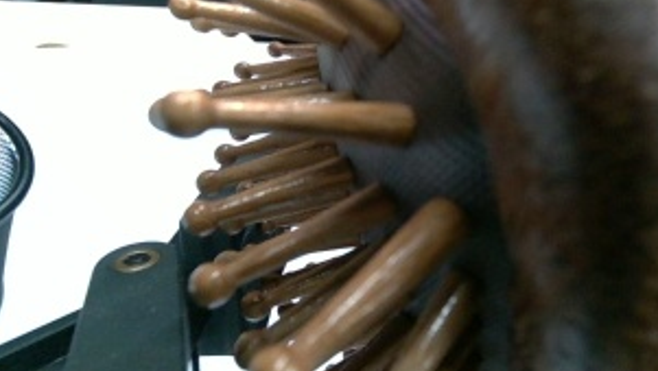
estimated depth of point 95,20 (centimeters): 50
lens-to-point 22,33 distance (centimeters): 44
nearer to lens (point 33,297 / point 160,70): point 33,297
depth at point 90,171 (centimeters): 34
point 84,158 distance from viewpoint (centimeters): 35
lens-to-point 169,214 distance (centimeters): 35
